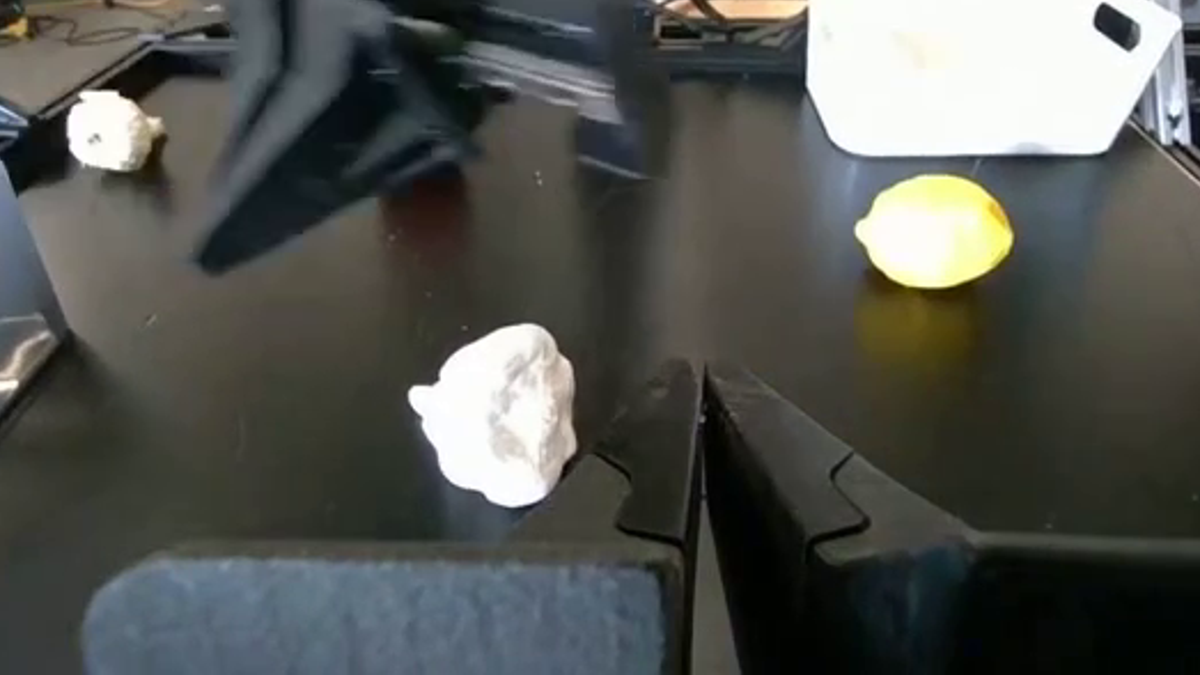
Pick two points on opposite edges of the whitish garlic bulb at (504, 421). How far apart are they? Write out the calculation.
Actual span ≈ 5.1 cm
Endpoints: (436, 456), (573, 387)
Apparent span = sqrt((573 - 436)^2 + (456 - 387)^2) = 153 px
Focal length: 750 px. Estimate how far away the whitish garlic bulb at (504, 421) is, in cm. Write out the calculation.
Distance from the camera = focal length * actual span / apparent span = 750 * 5.1 / 153 = 25.0 cm
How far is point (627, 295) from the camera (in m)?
0.348
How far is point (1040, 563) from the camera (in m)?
0.035
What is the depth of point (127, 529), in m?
0.248
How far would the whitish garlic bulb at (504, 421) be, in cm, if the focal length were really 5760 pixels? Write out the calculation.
Distance from the camera = focal length * actual span / apparent span = 5760 * 5.1 / 153 = 192.0 cm
